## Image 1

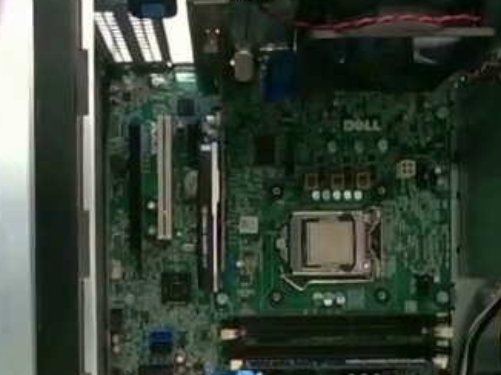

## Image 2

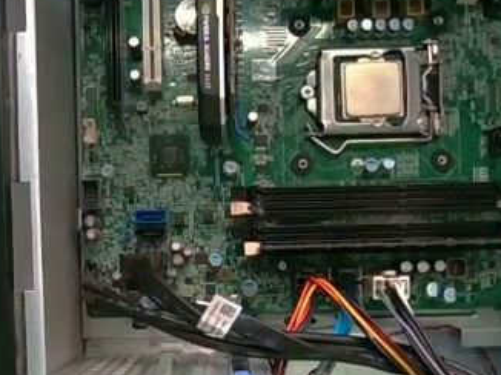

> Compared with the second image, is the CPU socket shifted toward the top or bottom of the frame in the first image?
Bottom
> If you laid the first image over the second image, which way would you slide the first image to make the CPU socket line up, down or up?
Up
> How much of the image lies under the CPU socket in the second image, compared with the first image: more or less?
More
